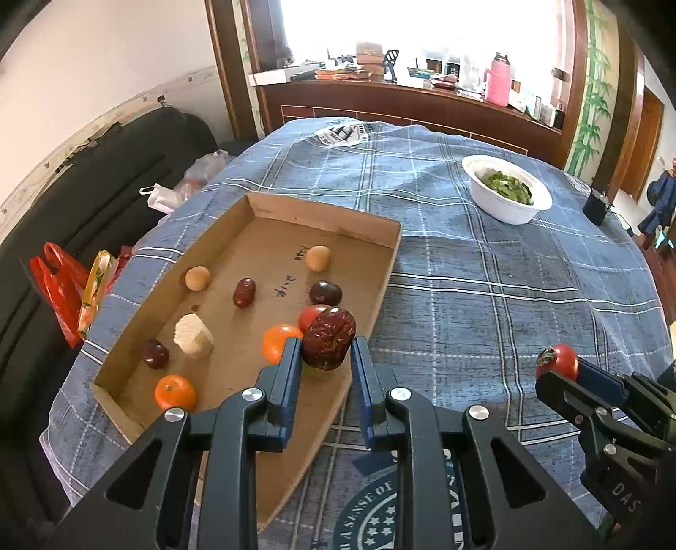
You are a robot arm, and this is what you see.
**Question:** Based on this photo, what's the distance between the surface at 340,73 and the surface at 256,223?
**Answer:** ~770 mm

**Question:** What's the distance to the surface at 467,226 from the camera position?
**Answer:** Close to 300 mm.

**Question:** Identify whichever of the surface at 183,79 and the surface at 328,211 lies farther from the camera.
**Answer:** I think the surface at 183,79.

